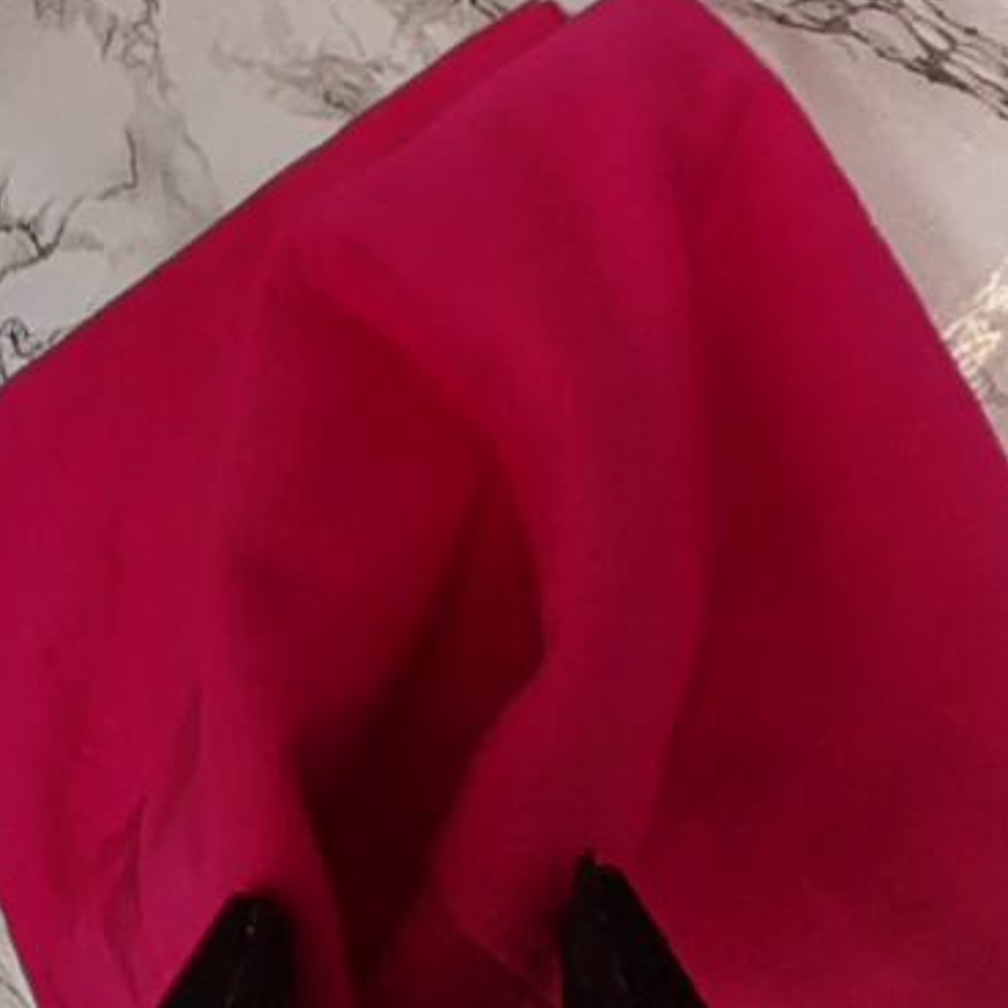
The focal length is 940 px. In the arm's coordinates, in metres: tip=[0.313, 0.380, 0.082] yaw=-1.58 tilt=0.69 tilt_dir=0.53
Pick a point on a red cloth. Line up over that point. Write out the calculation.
Red cloth: at (370, 692)
Going straight down, the gripper lands at: (411, 922)
Offset right in the picture ≈ -0.008 m
Offset up in the picture ≈ 0.026 m
Picture right, in the arm's axes = (cos(yaw), sin(yaw)) = (cos(-1.58), sin(-1.58)) = (-0.009, -1.000)
Picture up, in the arm's axes = (-sin(yaw), cos(yaw)) = (1.000, -0.009)
Move = offset right * picture right + offset up * picture up = -0.008 * (-0.009, -1.000) + 0.026 * (1.000, -0.009) = (0.026, 0.008) m
Target = tip + move = (0.313, 0.380) + (0.026, 0.008) = (0.339, 0.388) m
Length of the move = sqrt(0.026^2 + 0.008^2) = 0.027 m
Lined up before the move (within 0.02 m)? 0.027 >= 0.02, so no
